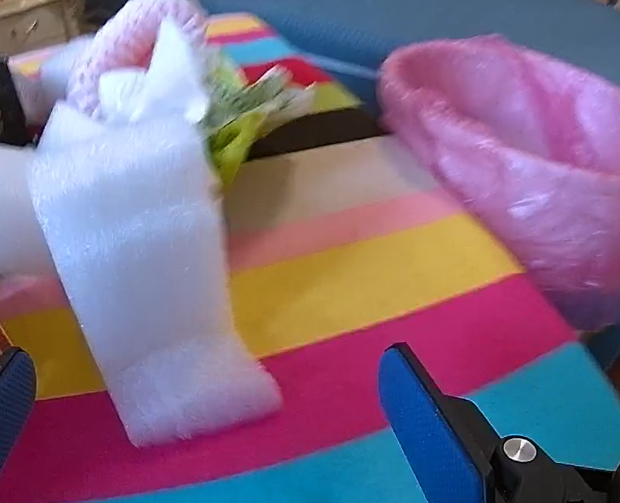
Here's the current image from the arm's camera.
Q1. What's the range from the camera to the point at [401, 97]? A rough figure will do.
A1. The camera is 27 centimeters from the point at [401, 97].

Q2. Along the viewing direction, how far away is the point at [492, 359]? A rough figure will do.
A2. 17 centimeters or so.

Q3. how far away is the point at [5, 497] from the camera in this shot
A rough figure will do.
A3. 12 centimeters, roughly.

Q4. How far off is the point at [340, 286] from whoever took this picture? A rough figure will do.
A4. Roughly 20 centimeters.

Q5. Please compare the point at [171, 326] and the point at [406, 42] and say which is nearer to the camera.
A5. The nearer one is the point at [171, 326].

